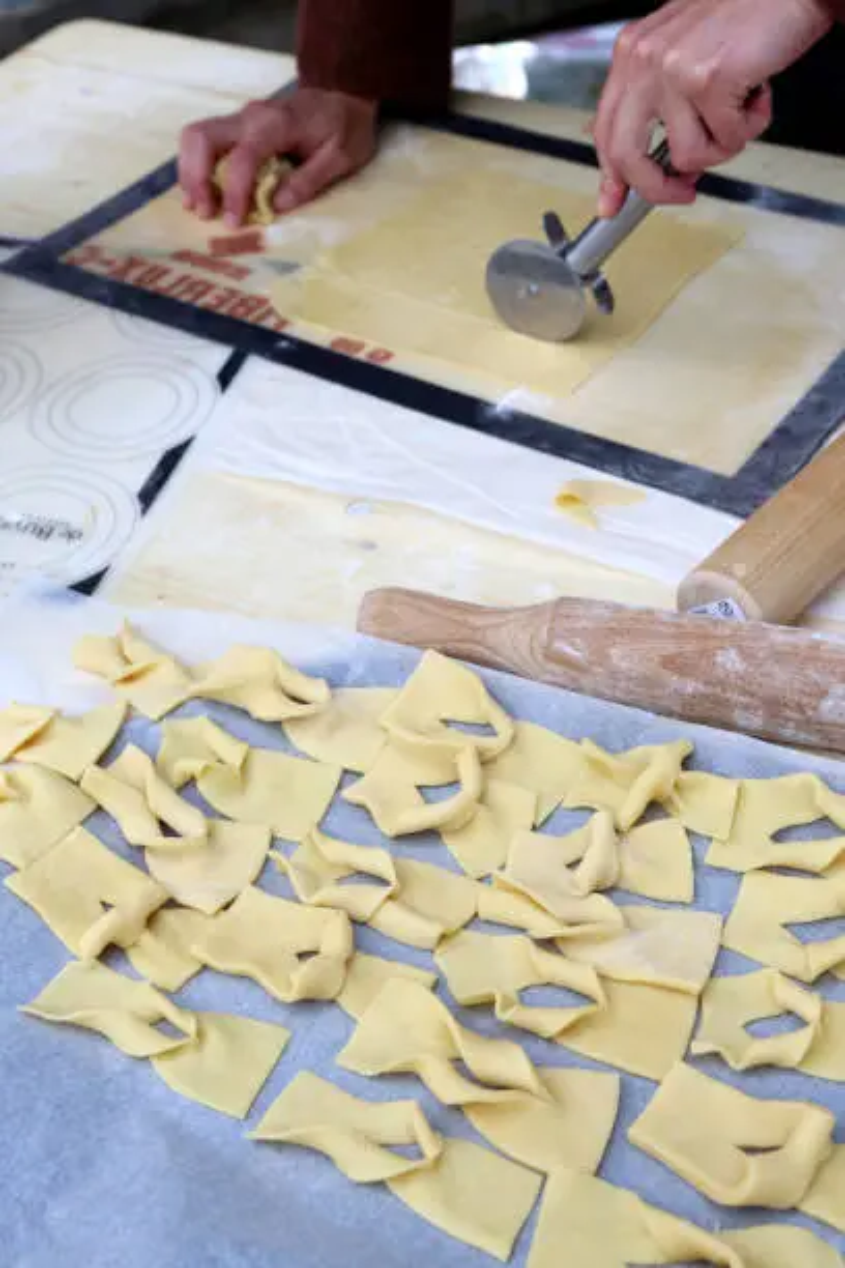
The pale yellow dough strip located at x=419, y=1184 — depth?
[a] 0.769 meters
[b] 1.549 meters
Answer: a
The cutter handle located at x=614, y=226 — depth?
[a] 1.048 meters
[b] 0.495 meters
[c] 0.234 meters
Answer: a
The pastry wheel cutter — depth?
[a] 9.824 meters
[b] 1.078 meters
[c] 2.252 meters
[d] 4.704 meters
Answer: b
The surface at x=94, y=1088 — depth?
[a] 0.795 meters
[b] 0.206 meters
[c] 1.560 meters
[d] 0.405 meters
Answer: a
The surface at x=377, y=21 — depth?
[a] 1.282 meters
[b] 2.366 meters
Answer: a
